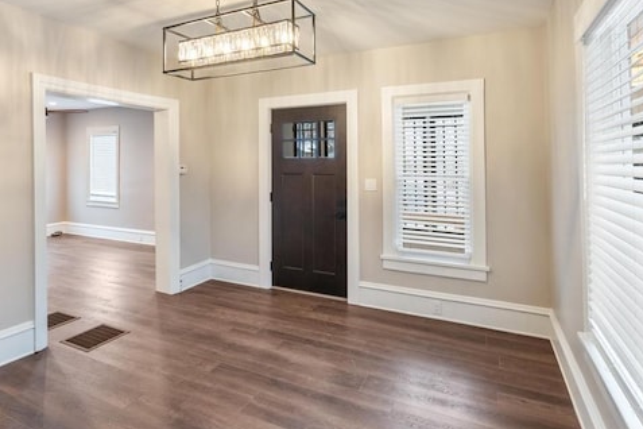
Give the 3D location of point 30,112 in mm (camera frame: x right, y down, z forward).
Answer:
(-2249, -783, 2923)

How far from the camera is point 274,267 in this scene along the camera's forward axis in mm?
4891

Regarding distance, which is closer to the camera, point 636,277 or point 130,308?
point 636,277

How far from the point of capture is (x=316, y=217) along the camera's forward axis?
4.63 m

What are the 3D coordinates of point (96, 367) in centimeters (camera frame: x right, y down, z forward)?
(-164, 111, 293)

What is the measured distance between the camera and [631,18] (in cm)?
171

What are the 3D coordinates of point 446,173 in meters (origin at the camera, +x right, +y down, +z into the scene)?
(1.15, -0.40, 3.98)

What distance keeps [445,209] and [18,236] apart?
3.63 m

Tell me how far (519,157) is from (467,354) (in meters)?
1.71

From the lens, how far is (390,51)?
4.04m

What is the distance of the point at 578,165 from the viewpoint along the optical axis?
2.45m

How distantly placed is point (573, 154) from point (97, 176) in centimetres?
826

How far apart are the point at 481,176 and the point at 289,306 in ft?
7.37

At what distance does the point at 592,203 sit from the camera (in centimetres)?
229

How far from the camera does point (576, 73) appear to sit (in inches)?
94.1

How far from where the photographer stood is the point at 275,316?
4.04 m

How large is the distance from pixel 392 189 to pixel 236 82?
7.29 ft

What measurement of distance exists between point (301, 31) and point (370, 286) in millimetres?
2576

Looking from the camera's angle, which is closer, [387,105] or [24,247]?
[24,247]

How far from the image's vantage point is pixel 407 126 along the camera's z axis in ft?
13.3

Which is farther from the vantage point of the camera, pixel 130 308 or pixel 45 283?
pixel 130 308

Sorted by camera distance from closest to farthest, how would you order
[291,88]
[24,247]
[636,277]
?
[636,277], [24,247], [291,88]

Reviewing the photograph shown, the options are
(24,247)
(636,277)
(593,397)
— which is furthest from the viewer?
(24,247)
